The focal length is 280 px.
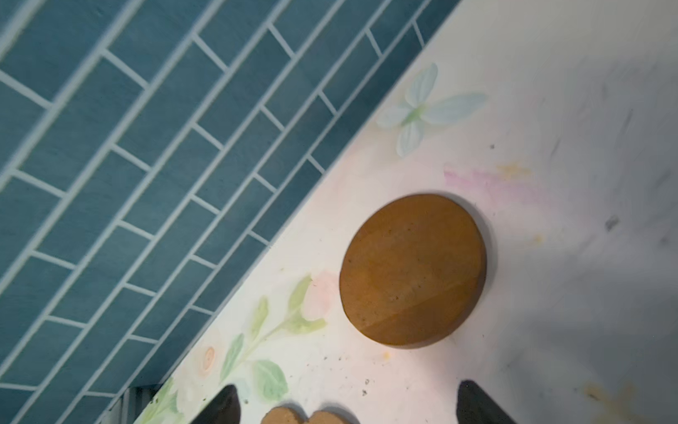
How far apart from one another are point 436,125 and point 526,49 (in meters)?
0.089

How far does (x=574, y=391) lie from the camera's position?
12.1 cm

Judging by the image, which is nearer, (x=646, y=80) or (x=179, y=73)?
(x=646, y=80)

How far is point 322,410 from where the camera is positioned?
0.191 metres

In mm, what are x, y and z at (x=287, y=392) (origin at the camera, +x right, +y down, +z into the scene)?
(-41, 136, 215)

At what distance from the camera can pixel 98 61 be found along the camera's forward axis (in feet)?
0.841

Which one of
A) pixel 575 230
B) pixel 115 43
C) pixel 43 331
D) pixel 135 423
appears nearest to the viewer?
pixel 575 230

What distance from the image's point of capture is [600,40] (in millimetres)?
206

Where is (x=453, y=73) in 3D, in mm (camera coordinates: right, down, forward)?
(114, -127, 287)

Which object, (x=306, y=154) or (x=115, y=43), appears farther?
(x=306, y=154)

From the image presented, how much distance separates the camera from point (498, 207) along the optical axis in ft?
0.619

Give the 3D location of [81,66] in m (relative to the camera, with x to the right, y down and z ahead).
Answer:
(-0.217, -0.113, 0.253)

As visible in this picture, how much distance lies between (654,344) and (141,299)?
44.6cm

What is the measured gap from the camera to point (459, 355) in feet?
0.515

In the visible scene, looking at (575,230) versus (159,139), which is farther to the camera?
(159,139)

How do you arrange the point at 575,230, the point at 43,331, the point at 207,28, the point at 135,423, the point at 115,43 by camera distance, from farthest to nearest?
the point at 135,423 > the point at 43,331 > the point at 207,28 > the point at 115,43 > the point at 575,230

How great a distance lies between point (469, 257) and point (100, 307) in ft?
1.301

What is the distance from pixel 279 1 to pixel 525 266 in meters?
0.320

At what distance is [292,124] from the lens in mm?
356

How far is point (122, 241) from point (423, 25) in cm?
44.5

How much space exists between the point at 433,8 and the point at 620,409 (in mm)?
434

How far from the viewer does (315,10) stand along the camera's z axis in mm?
325

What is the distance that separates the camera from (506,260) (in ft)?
0.554
